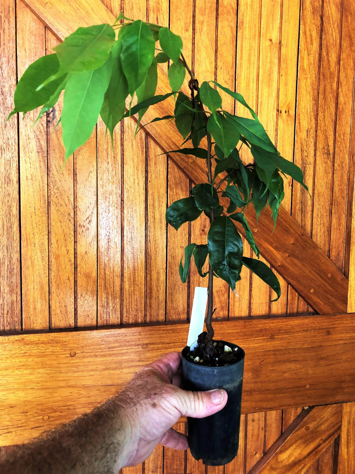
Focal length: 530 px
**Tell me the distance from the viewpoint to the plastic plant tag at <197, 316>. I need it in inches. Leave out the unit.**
27.9

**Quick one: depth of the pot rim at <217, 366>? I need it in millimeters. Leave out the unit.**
665

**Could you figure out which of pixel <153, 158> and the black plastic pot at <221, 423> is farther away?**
pixel <153, 158>

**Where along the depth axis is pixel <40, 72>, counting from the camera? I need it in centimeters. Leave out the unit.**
50.0

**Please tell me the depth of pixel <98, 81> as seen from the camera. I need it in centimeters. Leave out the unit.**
45.3

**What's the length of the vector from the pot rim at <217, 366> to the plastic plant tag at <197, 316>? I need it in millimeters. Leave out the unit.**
76

